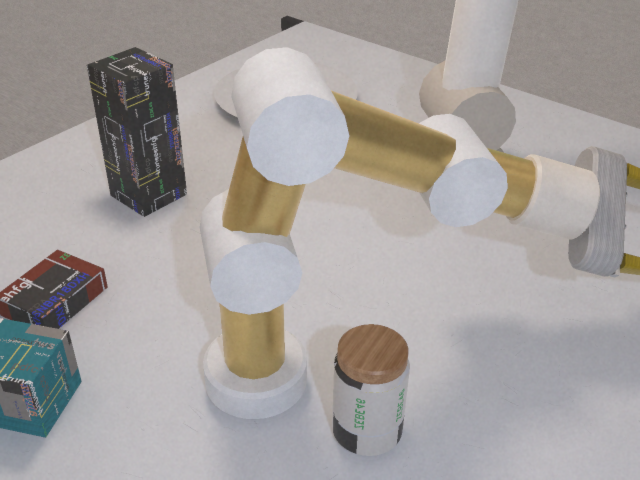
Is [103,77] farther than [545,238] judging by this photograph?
No

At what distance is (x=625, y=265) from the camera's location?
73.3cm

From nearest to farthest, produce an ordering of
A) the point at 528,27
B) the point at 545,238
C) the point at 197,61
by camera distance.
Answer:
the point at 545,238
the point at 197,61
the point at 528,27

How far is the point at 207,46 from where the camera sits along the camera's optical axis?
3668 mm

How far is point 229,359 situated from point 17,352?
0.610ft

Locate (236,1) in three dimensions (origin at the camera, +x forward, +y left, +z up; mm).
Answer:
(4135, 444, 1268)

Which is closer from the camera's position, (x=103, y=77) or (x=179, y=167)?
(x=103, y=77)

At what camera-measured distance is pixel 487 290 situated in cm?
86.6

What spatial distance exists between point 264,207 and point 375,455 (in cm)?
24.6

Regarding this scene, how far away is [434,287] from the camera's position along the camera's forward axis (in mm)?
869

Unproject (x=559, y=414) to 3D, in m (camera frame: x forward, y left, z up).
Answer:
(0.727, -0.224, -0.163)

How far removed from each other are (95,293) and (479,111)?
49.8 cm

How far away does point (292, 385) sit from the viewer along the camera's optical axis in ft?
2.329

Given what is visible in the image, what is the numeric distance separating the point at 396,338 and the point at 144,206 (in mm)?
435

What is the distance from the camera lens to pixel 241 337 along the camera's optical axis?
2.231ft

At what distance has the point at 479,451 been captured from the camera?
0.692m

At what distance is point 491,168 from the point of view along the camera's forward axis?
0.684 m
